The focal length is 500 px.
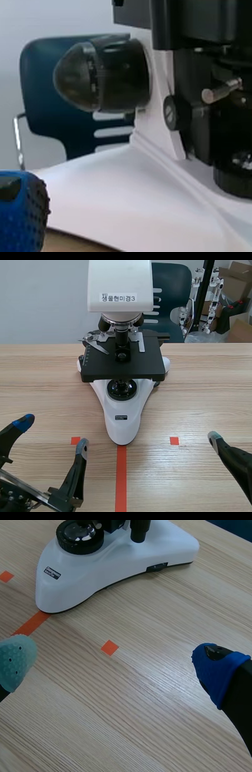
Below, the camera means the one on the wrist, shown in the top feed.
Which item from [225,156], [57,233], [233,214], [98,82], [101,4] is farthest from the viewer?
[101,4]

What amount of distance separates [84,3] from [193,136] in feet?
3.362

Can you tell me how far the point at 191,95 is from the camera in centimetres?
30.6

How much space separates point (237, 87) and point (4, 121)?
106.3cm

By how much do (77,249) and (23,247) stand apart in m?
0.270

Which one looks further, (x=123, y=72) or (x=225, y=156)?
(x=123, y=72)

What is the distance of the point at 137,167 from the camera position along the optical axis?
351 millimetres

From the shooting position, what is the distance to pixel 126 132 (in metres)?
1.314

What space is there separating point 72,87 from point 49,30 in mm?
957

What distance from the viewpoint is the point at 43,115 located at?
1193mm

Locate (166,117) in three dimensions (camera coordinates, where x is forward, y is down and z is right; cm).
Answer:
(31.2, -0.5, 2.5)

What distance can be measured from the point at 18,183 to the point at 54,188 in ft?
0.873

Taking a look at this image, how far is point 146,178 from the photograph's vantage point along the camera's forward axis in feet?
1.086

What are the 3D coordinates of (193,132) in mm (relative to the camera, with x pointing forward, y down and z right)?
(316, 4, 43)

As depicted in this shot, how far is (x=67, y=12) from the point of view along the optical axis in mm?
1277

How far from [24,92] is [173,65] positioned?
35.71 inches

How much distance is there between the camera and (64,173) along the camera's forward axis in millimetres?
376

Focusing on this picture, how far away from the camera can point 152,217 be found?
0.301 m

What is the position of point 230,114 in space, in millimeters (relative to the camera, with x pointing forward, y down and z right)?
(294, -7, 62)

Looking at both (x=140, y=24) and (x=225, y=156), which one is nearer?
(x=140, y=24)

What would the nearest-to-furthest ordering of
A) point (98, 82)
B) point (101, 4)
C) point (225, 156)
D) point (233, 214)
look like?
1. point (233, 214)
2. point (225, 156)
3. point (98, 82)
4. point (101, 4)

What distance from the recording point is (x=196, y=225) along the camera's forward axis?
10.69 inches

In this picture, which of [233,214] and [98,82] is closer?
[233,214]
